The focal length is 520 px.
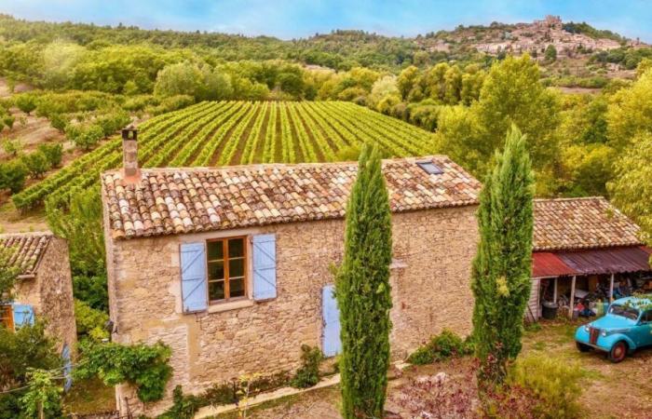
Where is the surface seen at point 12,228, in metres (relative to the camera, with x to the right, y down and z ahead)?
(-18.65, 1.14, 31.23)

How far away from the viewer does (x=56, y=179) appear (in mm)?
37375

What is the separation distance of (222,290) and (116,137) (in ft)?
152

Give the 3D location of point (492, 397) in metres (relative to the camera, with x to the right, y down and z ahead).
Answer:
(2.55, 2.88, 8.06)

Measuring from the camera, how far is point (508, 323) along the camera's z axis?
10.3 m

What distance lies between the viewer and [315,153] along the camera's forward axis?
47688 mm

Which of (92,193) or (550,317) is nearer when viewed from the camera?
(550,317)

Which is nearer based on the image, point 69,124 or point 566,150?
point 566,150

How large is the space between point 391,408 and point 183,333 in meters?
4.49

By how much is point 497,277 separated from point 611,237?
9776 mm

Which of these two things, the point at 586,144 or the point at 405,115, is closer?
the point at 586,144

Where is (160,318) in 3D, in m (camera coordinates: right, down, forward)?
(-3.21, 2.13, 10.20)

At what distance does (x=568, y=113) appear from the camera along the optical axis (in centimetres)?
4016

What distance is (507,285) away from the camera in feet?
33.2

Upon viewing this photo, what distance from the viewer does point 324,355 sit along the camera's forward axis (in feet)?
39.1

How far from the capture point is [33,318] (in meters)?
12.6

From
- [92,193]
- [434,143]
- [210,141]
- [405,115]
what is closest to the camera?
[92,193]

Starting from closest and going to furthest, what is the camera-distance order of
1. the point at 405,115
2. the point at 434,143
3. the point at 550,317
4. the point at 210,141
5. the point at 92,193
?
1. the point at 550,317
2. the point at 92,193
3. the point at 434,143
4. the point at 210,141
5. the point at 405,115

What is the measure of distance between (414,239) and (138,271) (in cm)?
610

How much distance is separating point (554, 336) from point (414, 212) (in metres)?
6.53

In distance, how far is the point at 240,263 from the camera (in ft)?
35.9

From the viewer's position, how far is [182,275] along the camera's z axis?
1017 centimetres

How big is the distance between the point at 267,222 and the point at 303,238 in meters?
1.02
